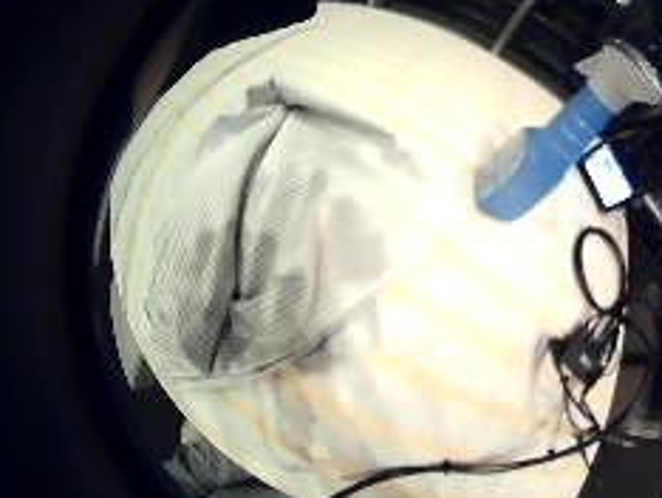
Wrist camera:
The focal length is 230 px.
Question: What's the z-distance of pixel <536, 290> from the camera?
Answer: 19.0 centimetres.

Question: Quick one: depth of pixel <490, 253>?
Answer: 21.1 centimetres.

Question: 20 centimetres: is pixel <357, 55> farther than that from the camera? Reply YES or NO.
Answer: YES.

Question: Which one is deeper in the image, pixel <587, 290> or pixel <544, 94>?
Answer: Pixel <544, 94>.

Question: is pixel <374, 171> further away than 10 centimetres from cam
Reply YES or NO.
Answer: YES.

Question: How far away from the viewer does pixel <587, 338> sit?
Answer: 14.6 centimetres.

